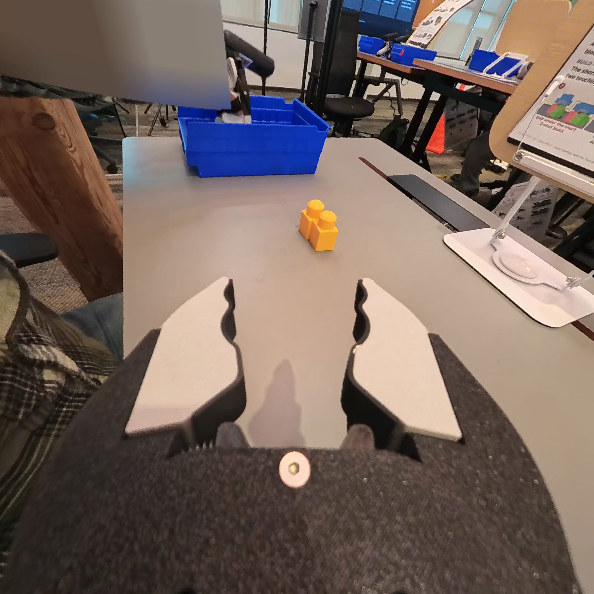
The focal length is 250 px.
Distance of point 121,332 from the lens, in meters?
0.442 meters
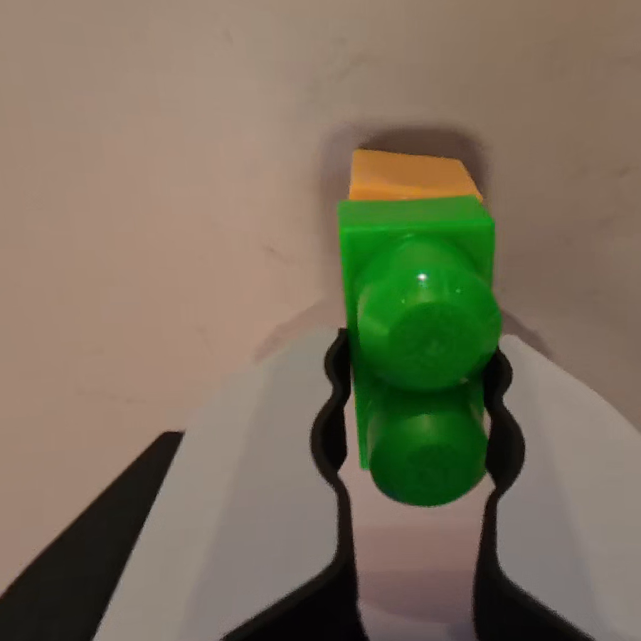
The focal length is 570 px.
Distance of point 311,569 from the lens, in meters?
0.069 meters
